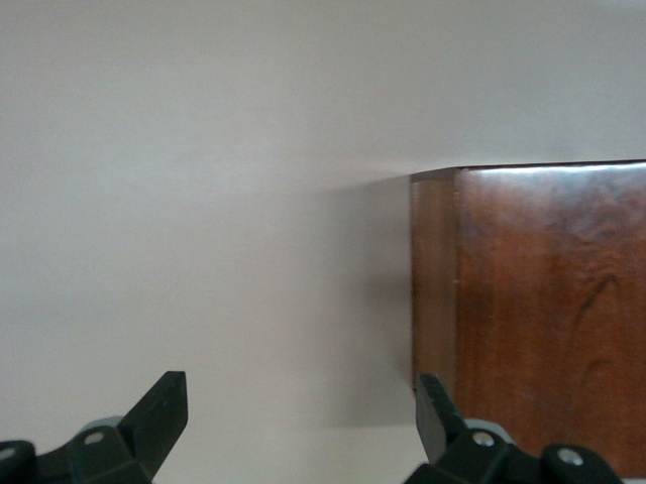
[request] Estimate the real-world distance between the spot at pixel x=518, y=41 and the spot at pixel x=500, y=421. (in millimetres)
[reply] 515 millimeters
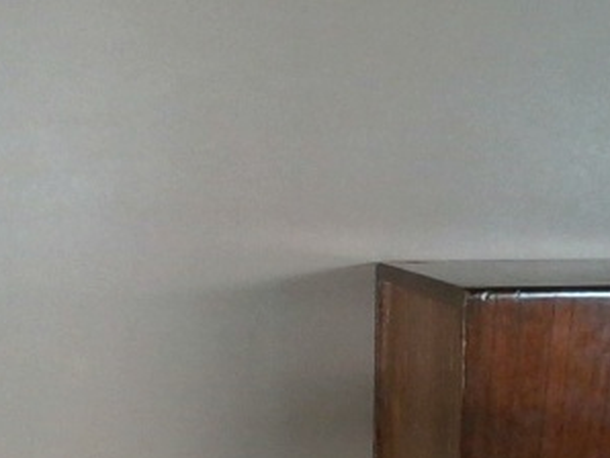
[request] Estimate the real-world distance between the spot at pixel x=447, y=362 and the spot at pixel x=508, y=121. (in millimetres)
[reply] 254 millimeters
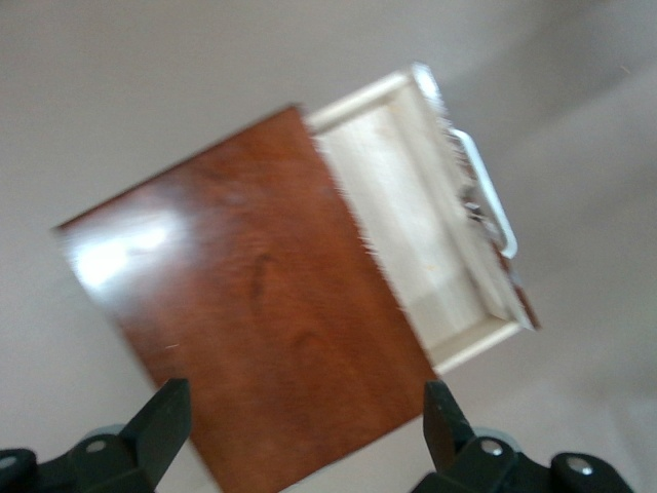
[request] Estimate the real-world distance between the spot at pixel x=194, y=260 and the spot at pixel x=441, y=276. (in millimetres)
[reply] 314 millimeters
